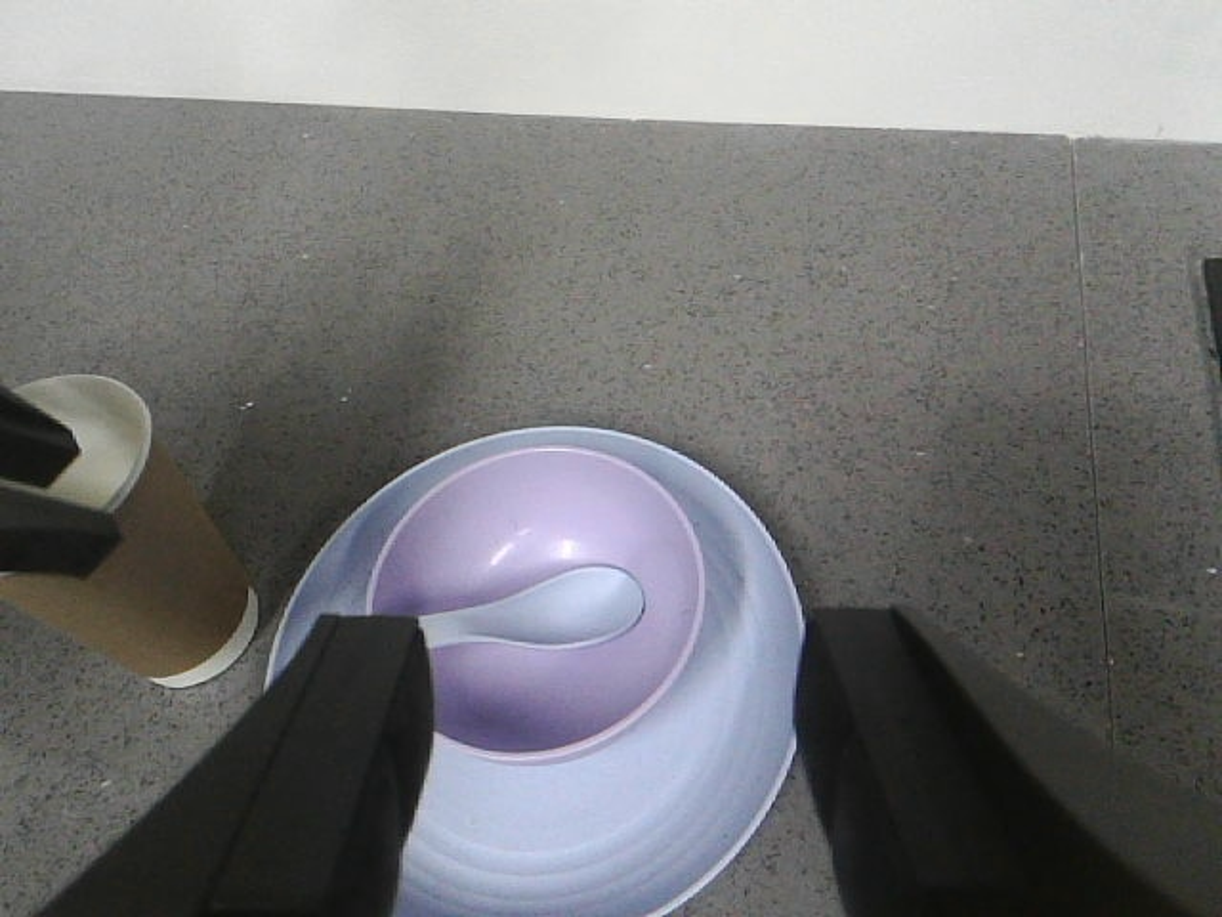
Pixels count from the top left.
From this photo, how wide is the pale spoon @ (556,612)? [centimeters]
It measures about 2.6 cm.
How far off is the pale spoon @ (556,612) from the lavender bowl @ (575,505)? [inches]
About 1.9 in.
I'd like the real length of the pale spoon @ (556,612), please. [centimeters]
Best guess, 8.7 cm.
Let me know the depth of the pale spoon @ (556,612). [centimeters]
Estimated at 41.5 cm.
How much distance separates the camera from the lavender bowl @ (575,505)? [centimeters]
Maybe 41.9 cm.
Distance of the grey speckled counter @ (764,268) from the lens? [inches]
Depth: 21.2 in.
